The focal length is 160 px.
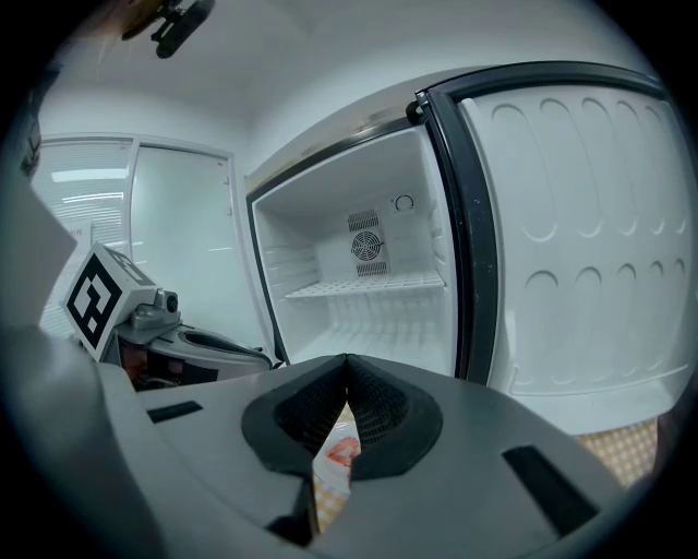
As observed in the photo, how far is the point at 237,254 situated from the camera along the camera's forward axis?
4.440ft

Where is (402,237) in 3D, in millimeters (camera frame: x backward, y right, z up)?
(-409, 137, 100)

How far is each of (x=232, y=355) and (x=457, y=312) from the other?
268mm

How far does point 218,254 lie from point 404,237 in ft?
4.908

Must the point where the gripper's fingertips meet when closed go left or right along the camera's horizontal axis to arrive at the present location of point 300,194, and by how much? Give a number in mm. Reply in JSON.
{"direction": "left", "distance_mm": 101}

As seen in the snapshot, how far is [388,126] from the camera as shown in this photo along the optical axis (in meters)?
0.190

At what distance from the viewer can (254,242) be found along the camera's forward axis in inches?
13.77

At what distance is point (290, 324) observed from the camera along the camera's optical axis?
396 millimetres

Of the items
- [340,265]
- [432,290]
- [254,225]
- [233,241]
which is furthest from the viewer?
[233,241]

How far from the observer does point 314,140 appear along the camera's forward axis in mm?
1184

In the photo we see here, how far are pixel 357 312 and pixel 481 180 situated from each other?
45.2 centimetres

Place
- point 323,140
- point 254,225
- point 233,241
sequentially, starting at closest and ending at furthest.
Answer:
1. point 254,225
2. point 323,140
3. point 233,241

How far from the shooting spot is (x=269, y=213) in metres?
0.366

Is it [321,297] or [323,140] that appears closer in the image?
[321,297]

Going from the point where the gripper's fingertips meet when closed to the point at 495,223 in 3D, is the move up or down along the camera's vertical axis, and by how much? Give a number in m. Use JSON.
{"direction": "up", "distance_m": 0.104}

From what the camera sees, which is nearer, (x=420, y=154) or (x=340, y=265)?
(x=420, y=154)

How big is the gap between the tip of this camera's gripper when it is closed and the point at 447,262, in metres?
0.187

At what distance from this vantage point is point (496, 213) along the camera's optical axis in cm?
12.2

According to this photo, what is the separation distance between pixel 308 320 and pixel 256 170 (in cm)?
171.4

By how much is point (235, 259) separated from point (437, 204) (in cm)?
163.0

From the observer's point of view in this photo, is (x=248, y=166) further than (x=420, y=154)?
Yes

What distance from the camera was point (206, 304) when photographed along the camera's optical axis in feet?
3.487

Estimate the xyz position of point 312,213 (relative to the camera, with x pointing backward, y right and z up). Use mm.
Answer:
(-471, -112, 188)

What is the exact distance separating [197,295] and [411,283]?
4.863ft

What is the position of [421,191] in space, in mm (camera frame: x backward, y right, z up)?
(-350, 171, 201)

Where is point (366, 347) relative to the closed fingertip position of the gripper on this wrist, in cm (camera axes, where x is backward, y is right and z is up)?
(-29.0, 5.1, -12.8)

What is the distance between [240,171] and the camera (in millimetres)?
1356
